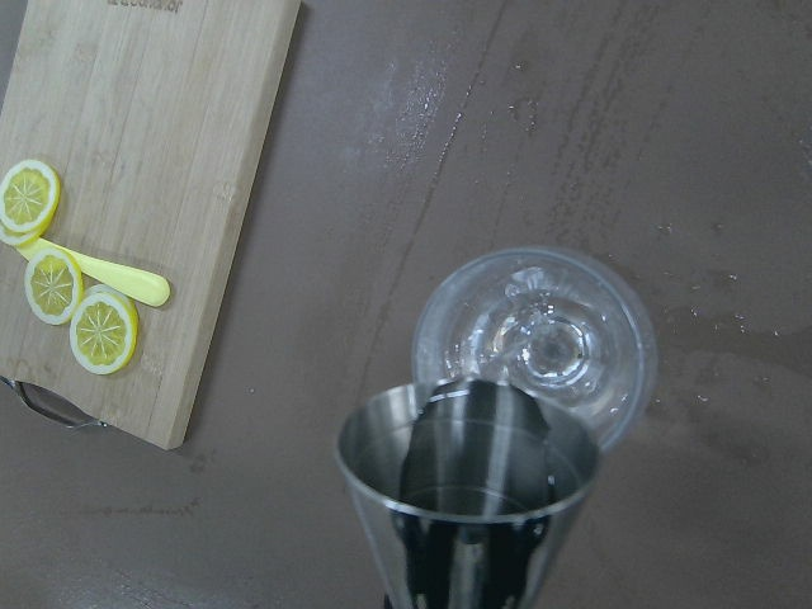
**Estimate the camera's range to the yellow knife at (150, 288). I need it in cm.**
41.0 cm

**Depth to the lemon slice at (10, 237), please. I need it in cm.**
45.2 cm

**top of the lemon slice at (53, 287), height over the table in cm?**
3.0 cm

